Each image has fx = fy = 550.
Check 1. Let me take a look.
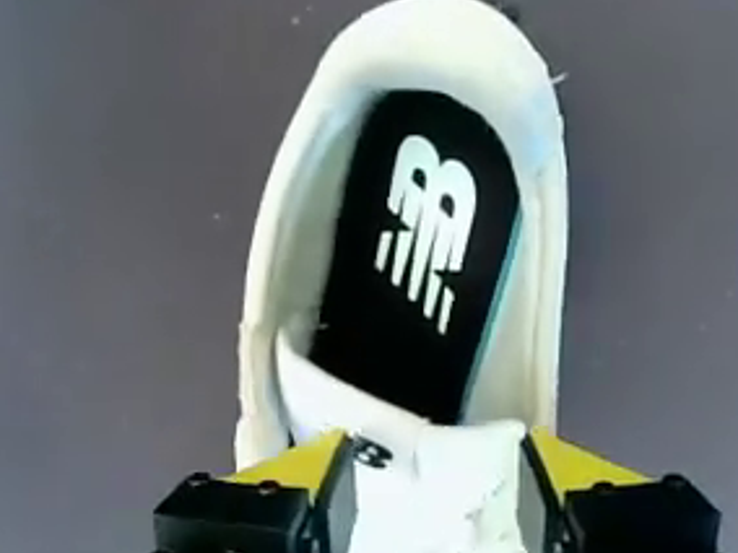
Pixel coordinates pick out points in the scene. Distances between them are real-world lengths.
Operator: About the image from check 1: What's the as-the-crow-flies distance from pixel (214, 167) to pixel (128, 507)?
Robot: Close to 18.8 cm.
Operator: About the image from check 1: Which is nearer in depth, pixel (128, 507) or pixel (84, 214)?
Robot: Pixel (84, 214) is closer to the camera.
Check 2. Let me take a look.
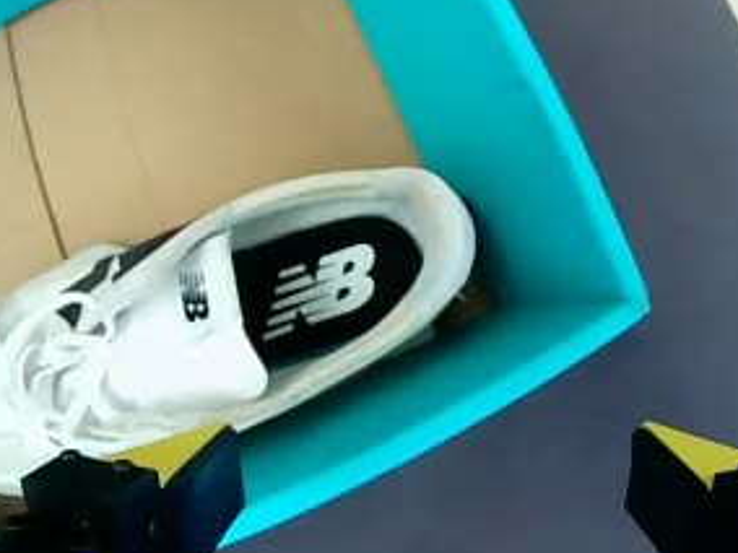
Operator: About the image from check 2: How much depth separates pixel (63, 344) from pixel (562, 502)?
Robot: Around 11.6 cm deeper.
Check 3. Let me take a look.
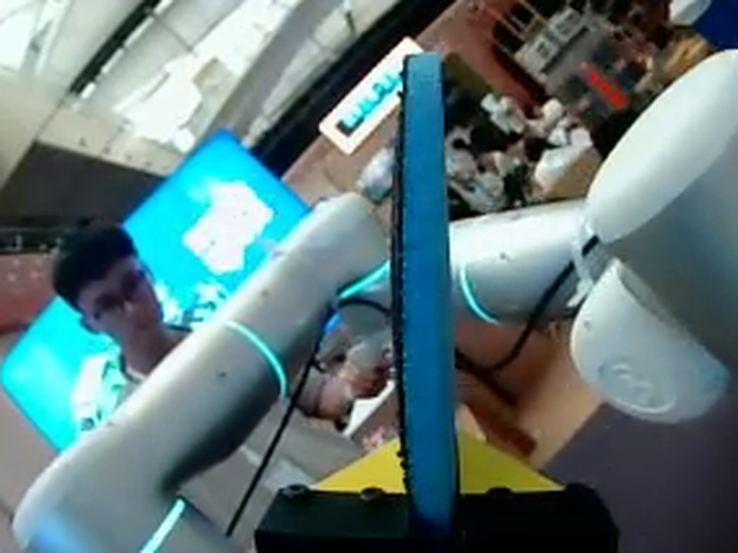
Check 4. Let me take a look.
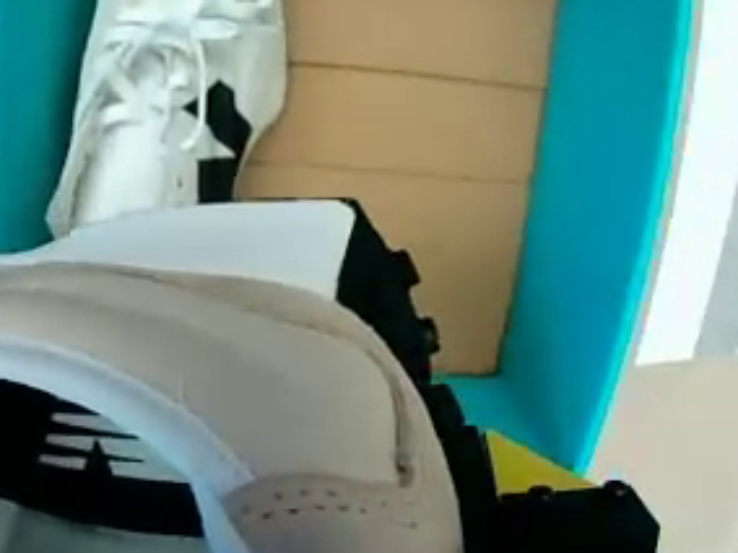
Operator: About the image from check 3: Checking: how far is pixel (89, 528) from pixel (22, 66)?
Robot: They're about 548.9 cm apart.
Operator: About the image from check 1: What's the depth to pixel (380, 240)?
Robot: Close to 18.0 cm.
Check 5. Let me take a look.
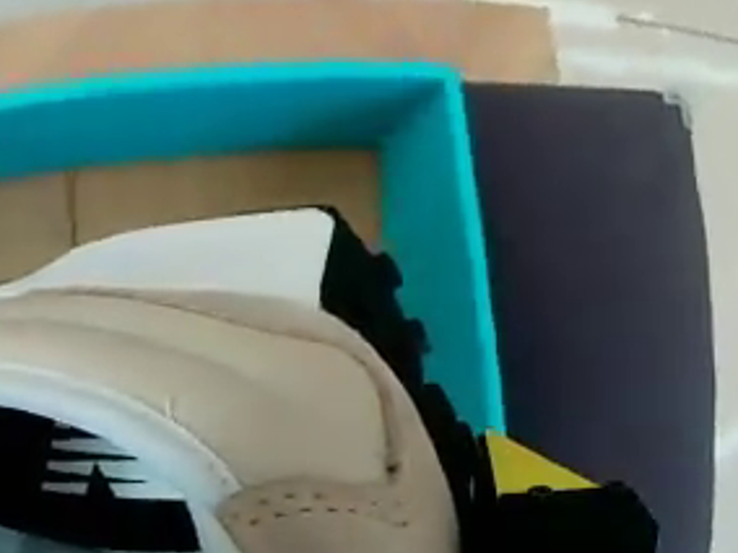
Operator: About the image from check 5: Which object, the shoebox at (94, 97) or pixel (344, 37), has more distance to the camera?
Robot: Farther: pixel (344, 37)
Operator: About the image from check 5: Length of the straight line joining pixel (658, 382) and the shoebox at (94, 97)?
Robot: That's roughly 47.8 cm.
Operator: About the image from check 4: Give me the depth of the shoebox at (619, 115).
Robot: Roughly 24.1 cm from the viewpoint.
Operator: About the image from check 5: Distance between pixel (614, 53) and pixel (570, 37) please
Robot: Around 15.4 cm, point to point.
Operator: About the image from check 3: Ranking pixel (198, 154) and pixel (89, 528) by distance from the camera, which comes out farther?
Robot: Pixel (198, 154), it's more distant.
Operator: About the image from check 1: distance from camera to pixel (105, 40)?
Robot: Maybe 20.5 cm.
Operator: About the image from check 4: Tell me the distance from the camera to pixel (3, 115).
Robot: About 19.0 cm.
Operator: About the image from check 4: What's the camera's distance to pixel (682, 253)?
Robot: About 112.1 cm from the camera.
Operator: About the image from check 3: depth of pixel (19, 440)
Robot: The depth is 264.5 cm.
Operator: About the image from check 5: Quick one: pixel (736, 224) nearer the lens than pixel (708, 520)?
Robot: No.
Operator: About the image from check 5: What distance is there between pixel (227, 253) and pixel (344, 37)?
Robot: Close to 110.6 cm.
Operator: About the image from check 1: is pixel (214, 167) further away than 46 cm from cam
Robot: No.
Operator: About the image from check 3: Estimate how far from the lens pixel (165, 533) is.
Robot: 34.5 cm.
